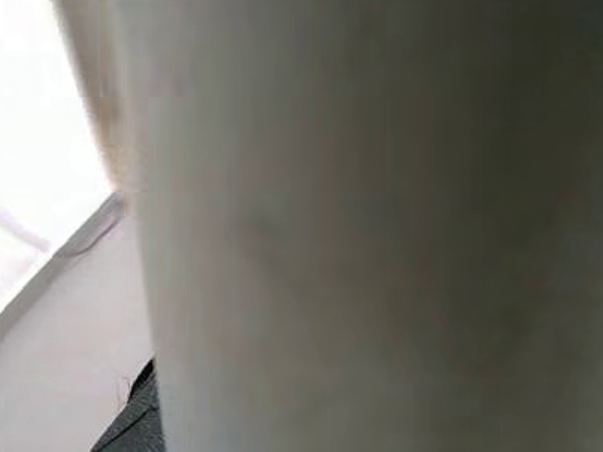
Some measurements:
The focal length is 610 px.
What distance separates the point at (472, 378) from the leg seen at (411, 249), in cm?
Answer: approximately 1.1 cm
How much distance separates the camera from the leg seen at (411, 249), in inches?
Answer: approximately 1.6 in
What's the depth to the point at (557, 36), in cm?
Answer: approximately 3.6 cm
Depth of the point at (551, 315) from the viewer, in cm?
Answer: approximately 4.3 cm
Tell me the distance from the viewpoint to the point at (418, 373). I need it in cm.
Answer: approximately 4.5 cm
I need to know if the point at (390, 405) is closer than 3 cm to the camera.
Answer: no
